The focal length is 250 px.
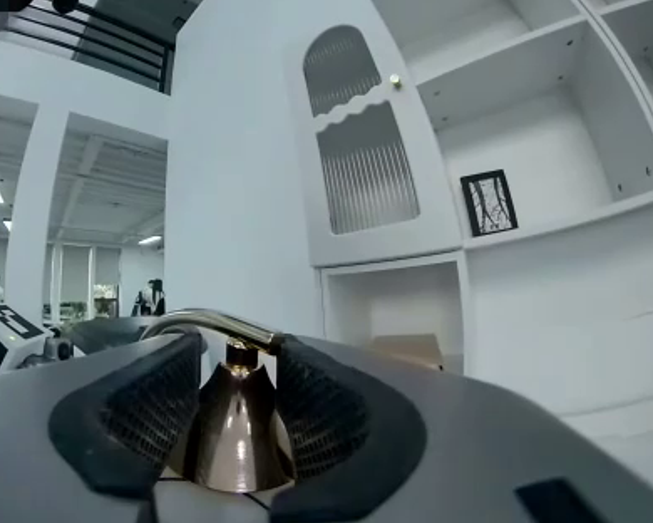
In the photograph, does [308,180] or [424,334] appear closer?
[308,180]

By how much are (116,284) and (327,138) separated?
6091 mm

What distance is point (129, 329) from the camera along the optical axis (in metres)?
0.738

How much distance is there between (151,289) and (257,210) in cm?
526.3

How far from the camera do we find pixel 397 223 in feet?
1.545

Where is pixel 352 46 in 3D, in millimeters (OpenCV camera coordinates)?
(96, -494, 484)

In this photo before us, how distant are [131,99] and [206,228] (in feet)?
4.142

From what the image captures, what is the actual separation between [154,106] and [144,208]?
7.330 ft

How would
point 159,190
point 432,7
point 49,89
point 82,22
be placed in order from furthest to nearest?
point 159,190, point 82,22, point 49,89, point 432,7

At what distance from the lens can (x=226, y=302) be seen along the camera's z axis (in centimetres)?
111.1

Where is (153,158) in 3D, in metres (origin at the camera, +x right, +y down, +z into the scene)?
(-1.570, -0.933, 1.822)

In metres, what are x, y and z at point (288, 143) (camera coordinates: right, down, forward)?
(-0.129, -0.456, 0.909)

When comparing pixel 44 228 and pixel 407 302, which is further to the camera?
pixel 44 228

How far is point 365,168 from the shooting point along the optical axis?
499 mm

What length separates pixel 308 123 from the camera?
0.558 metres

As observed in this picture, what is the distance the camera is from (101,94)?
1011mm

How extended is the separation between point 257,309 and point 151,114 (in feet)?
5.500

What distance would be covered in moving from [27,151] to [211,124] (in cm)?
112.7

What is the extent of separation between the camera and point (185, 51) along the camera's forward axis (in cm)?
143.2

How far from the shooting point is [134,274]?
467.0 centimetres

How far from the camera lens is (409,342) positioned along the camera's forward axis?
25.09 inches

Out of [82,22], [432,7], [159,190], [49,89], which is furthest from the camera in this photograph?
[159,190]

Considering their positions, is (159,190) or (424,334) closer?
(424,334)
